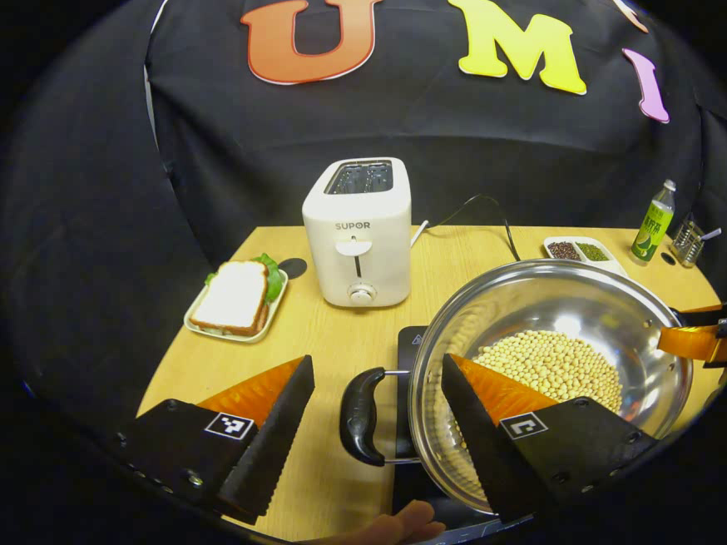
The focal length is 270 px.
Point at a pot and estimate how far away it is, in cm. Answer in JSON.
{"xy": [561, 296], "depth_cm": 21.1}
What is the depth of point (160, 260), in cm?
44.9
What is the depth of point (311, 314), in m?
0.316
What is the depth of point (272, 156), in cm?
49.2
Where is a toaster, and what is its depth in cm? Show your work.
Pixel: (358, 202)
Endpoints: (307, 234), (410, 231)
Apparent span = √((410 − 307)² + (234 − 231)²) = 103 px
Physical span ≈ 10.5 cm
Depth = focal length × physical span ÷ apparent span = 270 × 10.5 ÷ 103 = 27.5 cm
